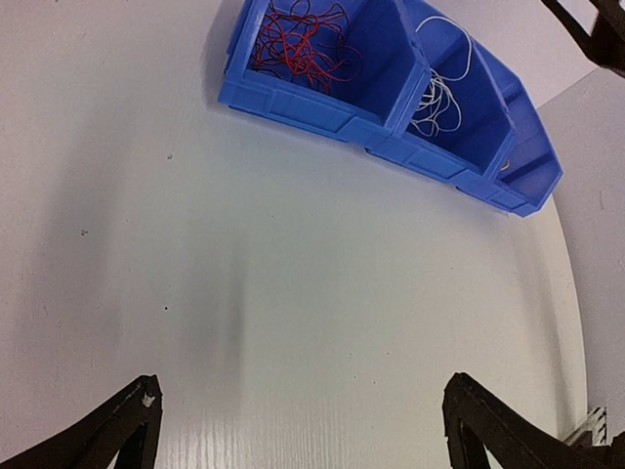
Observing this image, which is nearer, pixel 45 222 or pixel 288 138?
pixel 45 222

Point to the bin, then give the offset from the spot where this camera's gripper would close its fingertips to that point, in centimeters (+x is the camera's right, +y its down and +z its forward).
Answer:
(321,109), offset (1.6, -15.1, 17.1)

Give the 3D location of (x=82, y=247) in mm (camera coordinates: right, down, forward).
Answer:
(-147, 12, 188)

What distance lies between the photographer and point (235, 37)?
23.6 cm

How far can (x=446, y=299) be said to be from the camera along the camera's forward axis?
1.062 ft

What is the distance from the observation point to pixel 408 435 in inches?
9.66

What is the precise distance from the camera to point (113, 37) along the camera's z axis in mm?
254

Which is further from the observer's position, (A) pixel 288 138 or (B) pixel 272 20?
(B) pixel 272 20

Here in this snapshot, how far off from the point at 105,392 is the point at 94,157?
0.164 metres

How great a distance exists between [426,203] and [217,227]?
0.786 ft

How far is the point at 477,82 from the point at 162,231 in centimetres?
40.2

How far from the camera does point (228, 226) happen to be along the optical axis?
0.244 m

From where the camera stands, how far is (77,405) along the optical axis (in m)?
0.151

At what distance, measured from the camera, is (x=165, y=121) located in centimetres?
25.0

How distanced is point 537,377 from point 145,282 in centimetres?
50.4

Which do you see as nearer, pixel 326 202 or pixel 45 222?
pixel 45 222

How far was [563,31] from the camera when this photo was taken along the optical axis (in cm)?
46.9

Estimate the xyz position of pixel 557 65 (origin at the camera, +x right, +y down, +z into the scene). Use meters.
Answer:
(0.595, -0.382, 0.557)
